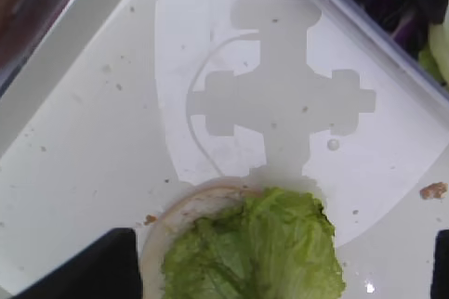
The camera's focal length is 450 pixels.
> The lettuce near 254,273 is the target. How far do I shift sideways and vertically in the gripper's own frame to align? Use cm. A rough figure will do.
1 left; 6 down
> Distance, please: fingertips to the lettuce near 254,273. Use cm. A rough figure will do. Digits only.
9
